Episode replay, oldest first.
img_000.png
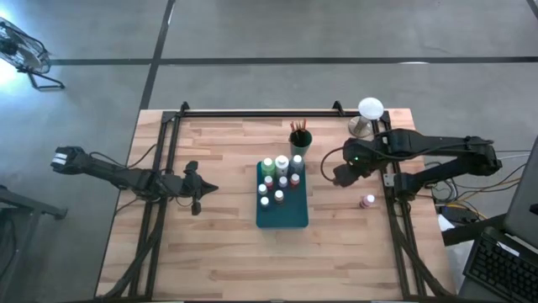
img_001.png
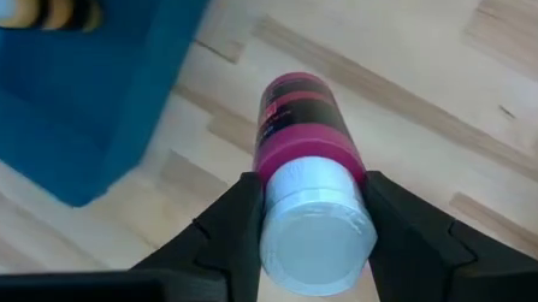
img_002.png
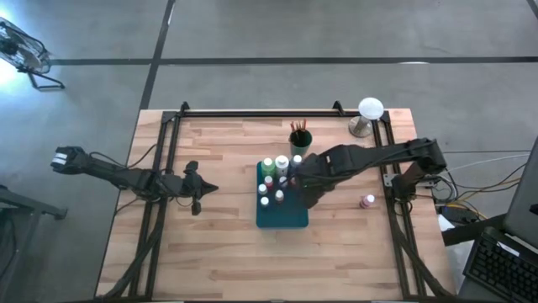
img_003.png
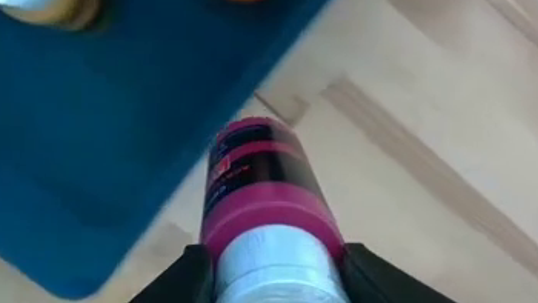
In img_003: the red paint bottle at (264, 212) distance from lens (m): 0.105
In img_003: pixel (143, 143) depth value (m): 0.290
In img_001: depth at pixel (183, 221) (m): 0.341
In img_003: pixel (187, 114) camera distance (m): 0.290
